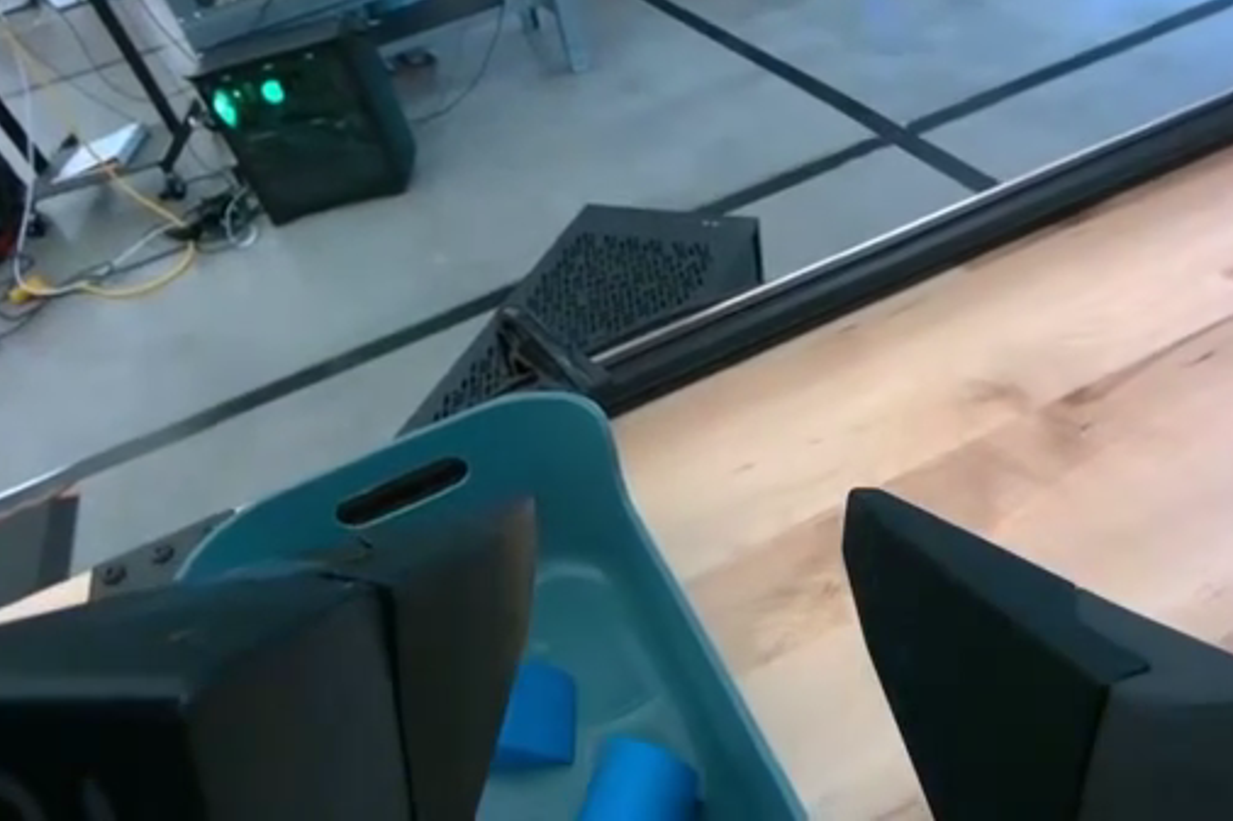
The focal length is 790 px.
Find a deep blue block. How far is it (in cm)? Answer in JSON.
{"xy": [539, 715], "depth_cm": 24.8}
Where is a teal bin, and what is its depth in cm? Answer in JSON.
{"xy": [615, 624], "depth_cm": 29.1}
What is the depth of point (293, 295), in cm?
218.0
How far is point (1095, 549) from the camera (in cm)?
27.5
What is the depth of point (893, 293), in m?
0.39
